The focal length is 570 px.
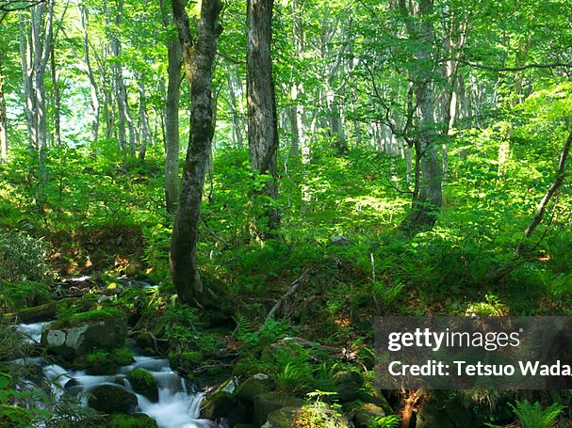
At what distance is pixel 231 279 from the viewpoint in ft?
36.0

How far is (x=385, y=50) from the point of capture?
12645 mm

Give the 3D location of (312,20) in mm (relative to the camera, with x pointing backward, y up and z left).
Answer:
(-27661, 9186, -1244)

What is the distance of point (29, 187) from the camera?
14654mm

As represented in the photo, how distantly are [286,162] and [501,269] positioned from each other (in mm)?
6347

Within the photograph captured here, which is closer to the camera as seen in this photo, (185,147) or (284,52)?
(284,52)

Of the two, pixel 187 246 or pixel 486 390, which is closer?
pixel 486 390

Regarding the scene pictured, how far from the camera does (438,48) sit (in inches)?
434

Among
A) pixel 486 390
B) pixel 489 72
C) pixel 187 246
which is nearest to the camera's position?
pixel 486 390

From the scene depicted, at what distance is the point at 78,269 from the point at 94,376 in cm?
571

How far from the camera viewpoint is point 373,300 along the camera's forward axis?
9558mm

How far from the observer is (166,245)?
11675 mm

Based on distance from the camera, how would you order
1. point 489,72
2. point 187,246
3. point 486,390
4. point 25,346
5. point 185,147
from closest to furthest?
point 25,346 < point 486,390 < point 187,246 < point 489,72 < point 185,147

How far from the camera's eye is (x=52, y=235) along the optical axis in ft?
46.3

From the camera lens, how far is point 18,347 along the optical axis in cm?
457

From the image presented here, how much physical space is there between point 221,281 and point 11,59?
2924cm

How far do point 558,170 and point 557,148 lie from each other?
226 inches

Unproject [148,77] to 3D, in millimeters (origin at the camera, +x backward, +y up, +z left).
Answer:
(-28417, 6697, 6782)

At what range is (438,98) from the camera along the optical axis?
2247cm

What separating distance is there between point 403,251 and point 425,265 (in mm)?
607

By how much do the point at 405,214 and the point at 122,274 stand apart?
22.3ft

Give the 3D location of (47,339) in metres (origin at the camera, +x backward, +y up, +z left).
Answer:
(-8.71, -1.95, 3.70)

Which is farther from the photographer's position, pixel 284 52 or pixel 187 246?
pixel 284 52
